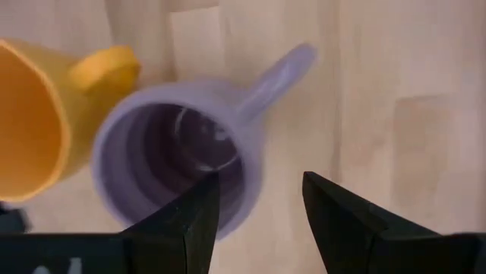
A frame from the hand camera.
Sweeping your eyes across the image from right to left, which do you reach first, the purple ribbed mug at (179, 133) or the yellow-orange mug at (61, 90)?
A: the purple ribbed mug
B: the yellow-orange mug
Answer:
A
Would moving the purple ribbed mug at (179, 133) rightward in the camera view bring it horizontally closer to the yellow-orange mug at (61, 90)?
A: yes
B: no
Answer:
B
Discarding the one that sits lower in the picture, which of the yellow-orange mug at (61, 90) or the purple ribbed mug at (179, 133) is kept?
A: the yellow-orange mug
B: the purple ribbed mug
Answer:
A
If the camera moved only as far as the yellow-orange mug at (61, 90) is away, would it still fall short of the purple ribbed mug at (179, 133)?
A: yes
B: no
Answer:
A
